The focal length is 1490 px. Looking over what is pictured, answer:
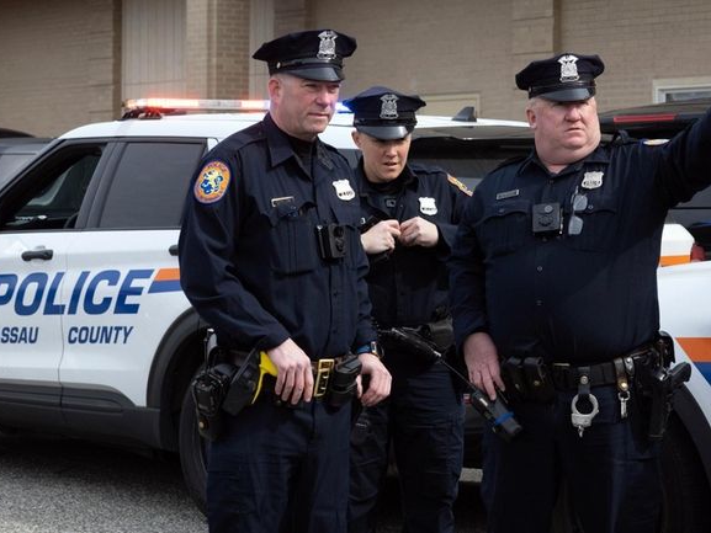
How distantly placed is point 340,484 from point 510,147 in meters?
2.51

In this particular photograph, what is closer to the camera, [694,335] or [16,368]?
[694,335]

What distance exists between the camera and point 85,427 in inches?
274

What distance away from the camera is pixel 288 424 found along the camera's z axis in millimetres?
4109

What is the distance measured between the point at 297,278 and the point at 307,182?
0.98 feet

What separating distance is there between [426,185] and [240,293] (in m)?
1.45

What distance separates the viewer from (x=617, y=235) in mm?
4259

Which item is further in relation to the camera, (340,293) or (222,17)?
(222,17)

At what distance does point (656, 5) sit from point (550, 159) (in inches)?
492

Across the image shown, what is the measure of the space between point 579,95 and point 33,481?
4.38 metres

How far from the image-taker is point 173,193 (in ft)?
22.2

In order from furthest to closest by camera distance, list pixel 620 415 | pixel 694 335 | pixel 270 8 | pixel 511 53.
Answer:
pixel 270 8 → pixel 511 53 → pixel 694 335 → pixel 620 415

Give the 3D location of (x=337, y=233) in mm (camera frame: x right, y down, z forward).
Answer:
(-52, -94, 4243)

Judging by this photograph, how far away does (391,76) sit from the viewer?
62.6ft

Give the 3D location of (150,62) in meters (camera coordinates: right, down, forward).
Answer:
(-3.04, -3.04, 22.24)

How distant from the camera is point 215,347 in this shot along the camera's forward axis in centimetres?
433

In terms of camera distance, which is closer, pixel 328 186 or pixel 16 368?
pixel 328 186

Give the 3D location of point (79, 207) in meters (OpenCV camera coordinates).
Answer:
(-1.32, -0.28, 7.19)

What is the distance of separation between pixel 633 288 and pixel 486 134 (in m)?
2.29

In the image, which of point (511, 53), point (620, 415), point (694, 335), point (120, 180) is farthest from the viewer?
point (511, 53)

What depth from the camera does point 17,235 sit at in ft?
24.1

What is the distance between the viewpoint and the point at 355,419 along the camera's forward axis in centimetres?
451

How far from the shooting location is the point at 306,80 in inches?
167
